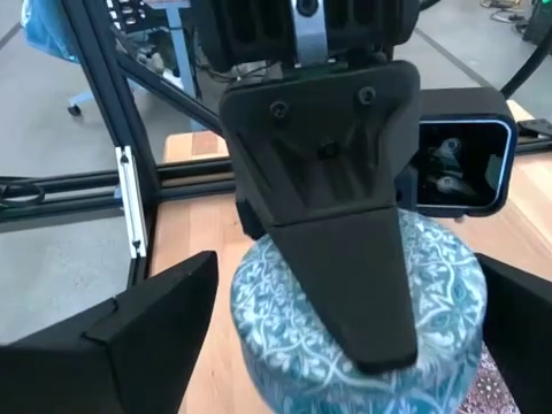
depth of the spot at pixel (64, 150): 86.1 inches.
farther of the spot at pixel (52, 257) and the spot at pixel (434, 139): The spot at pixel (52, 257).
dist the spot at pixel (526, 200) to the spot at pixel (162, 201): 22.7 inches.
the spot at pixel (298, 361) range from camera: 2.9 inches.
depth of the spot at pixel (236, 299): 3.5 inches.
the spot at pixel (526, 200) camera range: 22.1 inches.
